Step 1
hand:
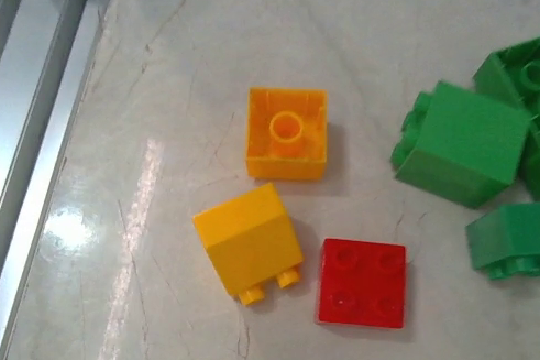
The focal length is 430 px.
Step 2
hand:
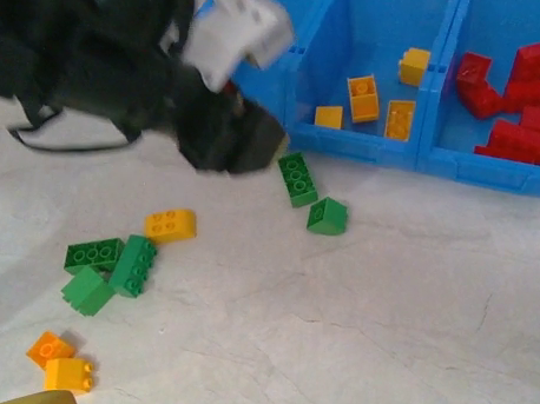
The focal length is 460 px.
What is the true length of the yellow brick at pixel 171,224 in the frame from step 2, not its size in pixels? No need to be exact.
6 centimetres
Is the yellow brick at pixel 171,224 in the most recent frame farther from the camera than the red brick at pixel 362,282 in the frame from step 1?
yes
